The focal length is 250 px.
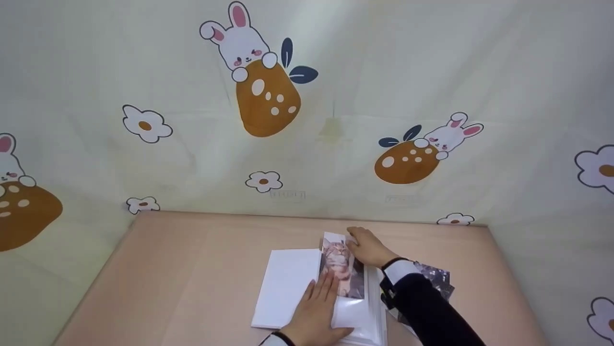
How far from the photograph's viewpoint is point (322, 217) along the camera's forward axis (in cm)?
71.6

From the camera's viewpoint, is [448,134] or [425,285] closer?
[425,285]

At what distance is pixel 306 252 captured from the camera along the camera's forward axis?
64.0cm

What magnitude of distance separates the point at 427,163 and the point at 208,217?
582 mm

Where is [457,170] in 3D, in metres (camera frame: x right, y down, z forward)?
(0.316, -0.001, 0.539)

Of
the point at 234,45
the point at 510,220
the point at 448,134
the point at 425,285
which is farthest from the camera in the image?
the point at 510,220

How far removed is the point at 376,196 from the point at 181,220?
0.537 metres

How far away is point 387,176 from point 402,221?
0.694 ft

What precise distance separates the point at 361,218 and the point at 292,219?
0.193 m

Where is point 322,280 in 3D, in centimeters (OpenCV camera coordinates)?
(2.6, 23.5, 53.8)

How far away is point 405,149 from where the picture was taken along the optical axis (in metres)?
0.507

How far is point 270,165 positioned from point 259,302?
302mm

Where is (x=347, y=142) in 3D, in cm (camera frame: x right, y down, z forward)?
(7.3, -5.8, 49.9)

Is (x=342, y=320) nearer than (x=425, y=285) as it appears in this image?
No

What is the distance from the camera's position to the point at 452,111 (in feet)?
1.420

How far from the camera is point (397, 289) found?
17.09 inches

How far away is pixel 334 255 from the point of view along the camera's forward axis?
592mm

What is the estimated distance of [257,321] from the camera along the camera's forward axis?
1.725ft

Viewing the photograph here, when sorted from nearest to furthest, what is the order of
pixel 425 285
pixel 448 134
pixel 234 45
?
pixel 234 45
pixel 425 285
pixel 448 134

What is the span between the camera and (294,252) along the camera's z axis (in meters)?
0.640

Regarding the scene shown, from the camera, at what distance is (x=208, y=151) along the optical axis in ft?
1.772

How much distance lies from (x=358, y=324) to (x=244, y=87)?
49.2 centimetres
